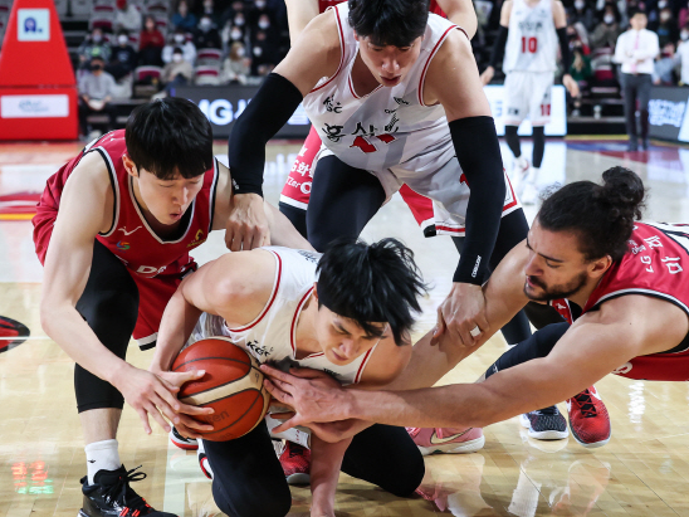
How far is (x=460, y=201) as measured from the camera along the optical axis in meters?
3.65

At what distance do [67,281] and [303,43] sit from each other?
116 centimetres

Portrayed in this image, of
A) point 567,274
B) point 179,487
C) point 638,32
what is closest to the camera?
point 567,274

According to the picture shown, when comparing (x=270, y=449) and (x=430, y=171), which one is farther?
(x=430, y=171)

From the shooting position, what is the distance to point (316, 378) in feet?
8.63

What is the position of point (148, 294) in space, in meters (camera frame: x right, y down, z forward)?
(-0.70, 0.13, 3.25)

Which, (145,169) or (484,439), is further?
(484,439)

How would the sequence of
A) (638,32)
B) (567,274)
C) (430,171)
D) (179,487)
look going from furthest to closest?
(638,32) → (430,171) → (179,487) → (567,274)

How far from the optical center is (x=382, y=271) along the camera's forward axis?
7.75 feet

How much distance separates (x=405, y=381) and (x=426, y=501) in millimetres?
444

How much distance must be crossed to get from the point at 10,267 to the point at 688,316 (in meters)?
4.95

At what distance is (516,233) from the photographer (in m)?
3.55

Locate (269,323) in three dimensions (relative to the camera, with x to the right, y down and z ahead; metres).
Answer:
(-0.22, 0.19, 2.62)

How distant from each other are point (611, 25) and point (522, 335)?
613 inches

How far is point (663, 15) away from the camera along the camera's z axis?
57.5ft

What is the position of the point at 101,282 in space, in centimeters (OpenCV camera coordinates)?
(-79, 8, 297)

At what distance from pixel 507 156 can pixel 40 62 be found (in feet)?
24.0

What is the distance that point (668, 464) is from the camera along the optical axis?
325cm

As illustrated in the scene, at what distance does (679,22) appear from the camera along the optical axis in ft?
59.1

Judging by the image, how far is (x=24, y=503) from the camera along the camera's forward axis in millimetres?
2912

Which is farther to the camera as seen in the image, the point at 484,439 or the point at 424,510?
the point at 484,439

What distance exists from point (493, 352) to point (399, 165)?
140 cm

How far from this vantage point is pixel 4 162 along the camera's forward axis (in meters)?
12.0
